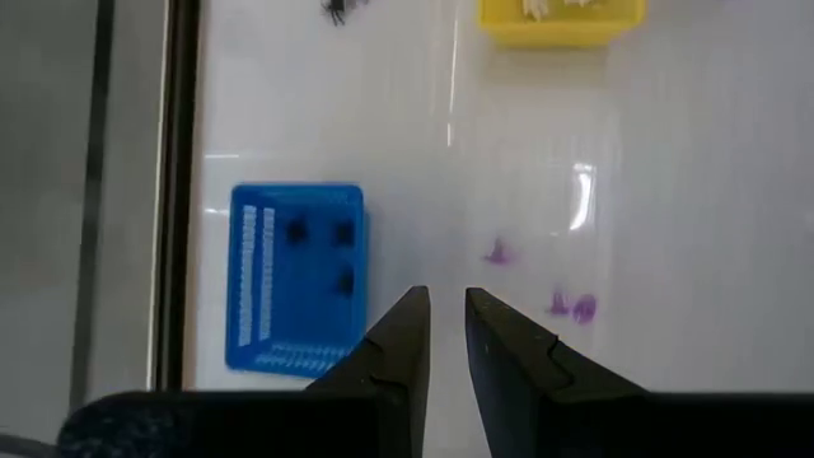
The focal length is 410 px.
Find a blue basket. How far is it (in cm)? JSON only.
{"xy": [295, 279], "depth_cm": 37.8}
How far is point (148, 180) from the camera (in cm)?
140.8
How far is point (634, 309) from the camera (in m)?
0.324
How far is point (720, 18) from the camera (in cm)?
31.4
